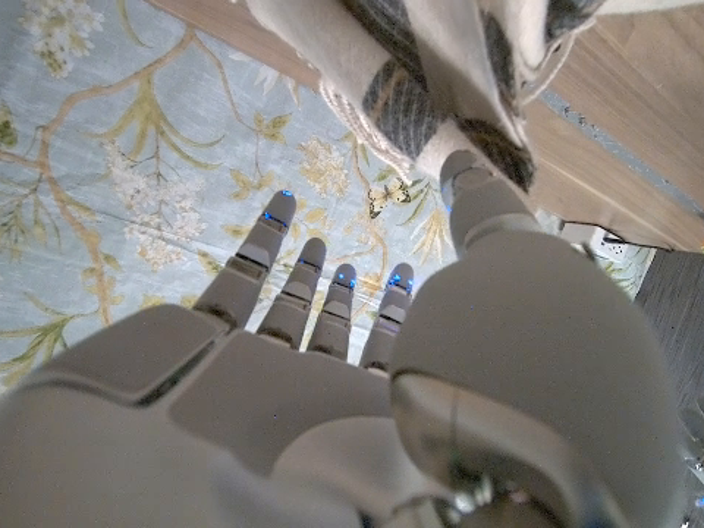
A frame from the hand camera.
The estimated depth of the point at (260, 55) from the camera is 43.9 centimeters.
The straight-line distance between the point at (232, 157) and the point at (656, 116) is 47.1 centimeters.
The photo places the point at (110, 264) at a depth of 43.1 centimeters.
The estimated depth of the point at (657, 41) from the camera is 21.8 centimeters.
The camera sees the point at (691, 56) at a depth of 22.1 centimeters.
